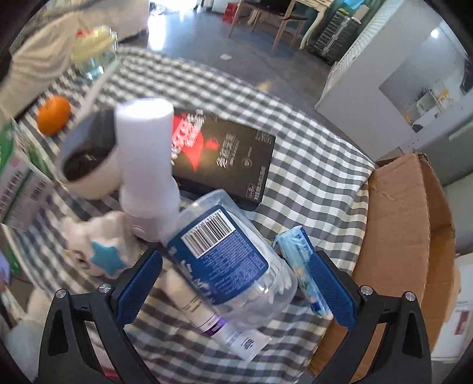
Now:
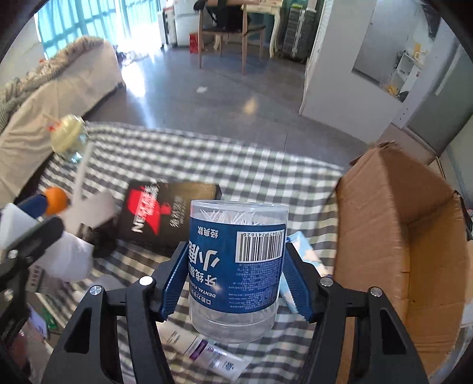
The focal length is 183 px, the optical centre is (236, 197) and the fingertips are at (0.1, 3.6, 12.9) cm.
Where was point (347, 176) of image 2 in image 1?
[380, 170]
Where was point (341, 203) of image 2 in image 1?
[372, 192]
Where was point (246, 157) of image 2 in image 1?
[296, 120]
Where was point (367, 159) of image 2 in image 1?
[405, 161]
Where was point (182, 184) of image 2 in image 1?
[232, 124]
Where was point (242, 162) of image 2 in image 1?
[291, 123]
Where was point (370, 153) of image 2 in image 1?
[409, 157]
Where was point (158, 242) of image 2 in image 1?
[193, 180]
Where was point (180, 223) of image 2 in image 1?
[228, 164]
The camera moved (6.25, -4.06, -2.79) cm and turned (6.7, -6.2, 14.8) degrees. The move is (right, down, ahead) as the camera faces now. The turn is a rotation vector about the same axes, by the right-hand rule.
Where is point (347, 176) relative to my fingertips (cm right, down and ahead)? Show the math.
Match in image 1: (380, 170)
Lens distortion: too large to triangulate
Depth by eye ≈ 19.8 cm
Right of the camera ≈ 14.0 cm
Down from the camera ≈ -2.6 cm
From the fingertips = (right, down, depth) − fingertips = (14.0, -2.6, 19.8) − (0.1, 3.6, 12.9) = (13.9, -6.2, 6.9) cm
Is that point where the fingertips would close? no
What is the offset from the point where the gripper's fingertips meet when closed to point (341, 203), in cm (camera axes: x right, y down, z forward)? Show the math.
Match in image 1: (372, 192)
Lens distortion: too large to triangulate
Depth by eye ≈ 20.1 cm
Right of the camera ≈ 13.1 cm
Down from the camera ≈ 0.7 cm
From the fingertips = (right, down, depth) − fingertips = (13.1, 0.7, 20.1) − (0.1, 3.6, 12.9) = (13.0, -2.9, 7.2) cm
Is that point where the fingertips would close? no
